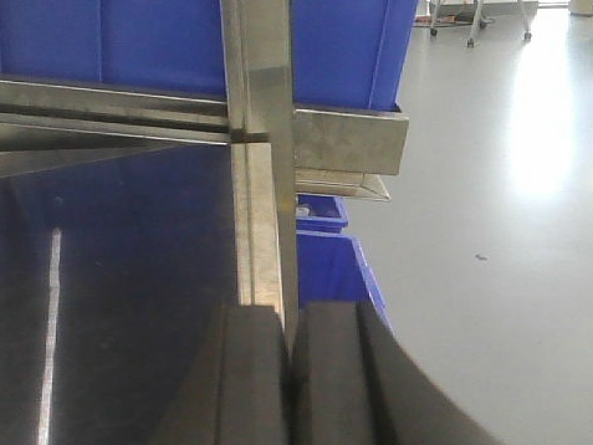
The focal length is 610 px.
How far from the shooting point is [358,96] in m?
0.683

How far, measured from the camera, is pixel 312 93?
0.673m

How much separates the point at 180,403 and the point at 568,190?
244.9 centimetres

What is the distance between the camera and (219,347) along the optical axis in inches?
4.00

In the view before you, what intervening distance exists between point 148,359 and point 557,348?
4.662 ft

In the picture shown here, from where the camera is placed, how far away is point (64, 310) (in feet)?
1.238

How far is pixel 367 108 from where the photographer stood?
2.264 feet

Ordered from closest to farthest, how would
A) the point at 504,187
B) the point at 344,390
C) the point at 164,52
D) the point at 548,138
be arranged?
the point at 344,390 → the point at 164,52 → the point at 504,187 → the point at 548,138

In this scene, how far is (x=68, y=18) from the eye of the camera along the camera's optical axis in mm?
617

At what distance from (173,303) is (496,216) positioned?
6.181 feet

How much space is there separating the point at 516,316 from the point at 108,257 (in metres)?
1.436

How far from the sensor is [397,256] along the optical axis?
188.9cm

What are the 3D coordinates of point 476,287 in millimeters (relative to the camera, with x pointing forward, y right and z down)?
(1761, 508, 183)

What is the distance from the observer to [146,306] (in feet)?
1.260

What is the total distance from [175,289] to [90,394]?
96 millimetres

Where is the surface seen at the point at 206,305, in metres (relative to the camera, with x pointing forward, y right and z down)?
(0.391, -0.056, 0.052)

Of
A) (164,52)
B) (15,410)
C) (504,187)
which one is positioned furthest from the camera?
(504,187)

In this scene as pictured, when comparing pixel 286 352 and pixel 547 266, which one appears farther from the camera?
pixel 547 266

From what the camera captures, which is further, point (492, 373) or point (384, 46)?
point (492, 373)

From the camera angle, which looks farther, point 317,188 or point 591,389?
point 591,389

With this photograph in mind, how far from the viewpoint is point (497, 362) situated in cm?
151.3

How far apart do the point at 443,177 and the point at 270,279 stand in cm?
203.5

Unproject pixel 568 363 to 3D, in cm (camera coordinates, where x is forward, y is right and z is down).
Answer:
(150.6, 64.7, 33.4)
